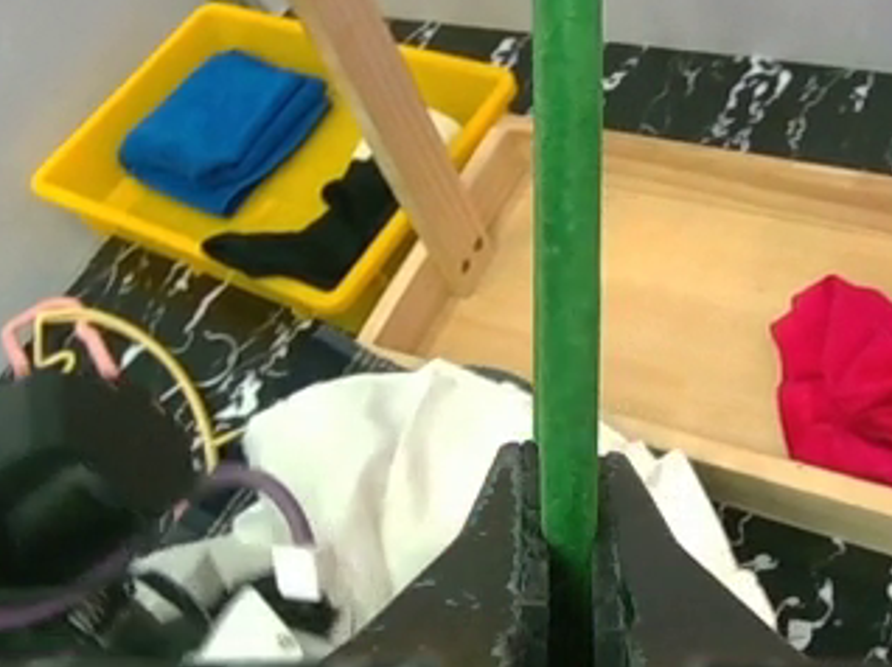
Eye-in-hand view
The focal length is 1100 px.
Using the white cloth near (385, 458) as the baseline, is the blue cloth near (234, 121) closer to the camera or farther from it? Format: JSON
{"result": "farther"}
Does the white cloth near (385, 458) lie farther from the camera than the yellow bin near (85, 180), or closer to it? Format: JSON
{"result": "closer"}
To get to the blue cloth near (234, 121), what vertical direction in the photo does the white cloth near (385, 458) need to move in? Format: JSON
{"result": "up"}
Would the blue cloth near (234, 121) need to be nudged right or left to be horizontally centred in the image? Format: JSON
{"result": "right"}
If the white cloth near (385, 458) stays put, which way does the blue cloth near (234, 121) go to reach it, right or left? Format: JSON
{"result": "right"}
